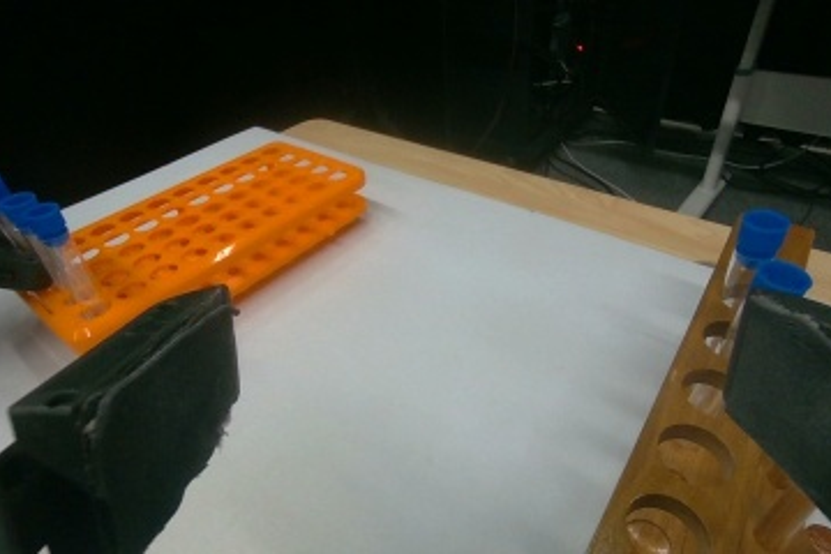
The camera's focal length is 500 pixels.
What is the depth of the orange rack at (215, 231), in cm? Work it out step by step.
Real span ≈ 24.1 cm
Edge pixels: (40, 315), (360, 171)
Apparent span = √((360 − 40)² + (315 − 171)²) = 351 px
Depth = focal length × real span ÷ apparent span = 500 × 24.1 ÷ 351 = 34.3 cm
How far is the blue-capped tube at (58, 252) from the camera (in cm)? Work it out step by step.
Real span ≈ 7.1 cm
Edge pixels: (36, 206), (89, 316)
Apparent span = √((89 − 36)² + (316 − 206)²) = 122 px
Depth = focal length × real span ÷ apparent span = 500 × 7.1 ÷ 122 = 29.1 cm
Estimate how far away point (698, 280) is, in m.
0.357
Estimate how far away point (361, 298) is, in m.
0.365
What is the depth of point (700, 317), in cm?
21.1
